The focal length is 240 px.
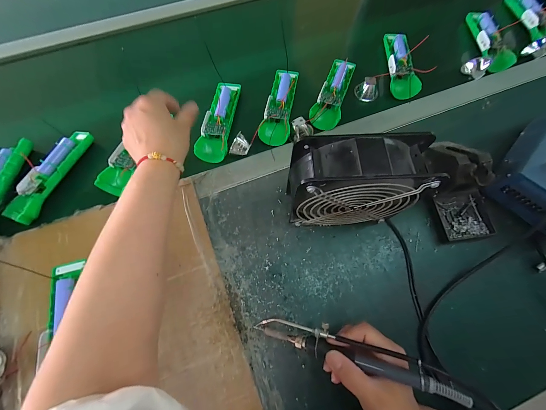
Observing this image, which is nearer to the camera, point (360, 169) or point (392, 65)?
point (360, 169)

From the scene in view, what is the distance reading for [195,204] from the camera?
36.1 centimetres

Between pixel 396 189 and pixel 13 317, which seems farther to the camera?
pixel 13 317

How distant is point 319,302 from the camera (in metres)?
0.322

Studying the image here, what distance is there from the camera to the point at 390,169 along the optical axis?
0.747 ft

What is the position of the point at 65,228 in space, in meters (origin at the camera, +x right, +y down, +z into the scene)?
(-0.294, 0.033, 0.344)

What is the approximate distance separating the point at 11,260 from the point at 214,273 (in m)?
0.274

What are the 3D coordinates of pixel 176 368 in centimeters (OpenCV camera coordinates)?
(-11.4, 19.2, 28.6)

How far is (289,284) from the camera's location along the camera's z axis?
33.2cm

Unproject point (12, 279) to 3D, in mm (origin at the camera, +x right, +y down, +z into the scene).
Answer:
(-337, 97, 314)

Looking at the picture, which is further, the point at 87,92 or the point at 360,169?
the point at 87,92

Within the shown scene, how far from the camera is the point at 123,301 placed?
0.185 meters

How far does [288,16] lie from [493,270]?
31.22 inches

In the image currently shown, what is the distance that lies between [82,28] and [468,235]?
0.786m

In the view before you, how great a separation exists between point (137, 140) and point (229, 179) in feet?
0.479

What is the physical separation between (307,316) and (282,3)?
801 mm

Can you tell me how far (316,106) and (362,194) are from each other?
21.2 cm

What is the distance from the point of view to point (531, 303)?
336mm

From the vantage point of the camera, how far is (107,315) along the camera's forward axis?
0.175 m

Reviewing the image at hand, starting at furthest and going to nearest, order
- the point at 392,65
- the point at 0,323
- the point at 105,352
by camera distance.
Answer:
the point at 392,65 → the point at 0,323 → the point at 105,352

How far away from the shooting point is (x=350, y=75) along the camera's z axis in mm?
431

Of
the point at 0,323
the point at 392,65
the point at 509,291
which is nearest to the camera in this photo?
the point at 0,323

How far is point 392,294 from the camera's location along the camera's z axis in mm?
328
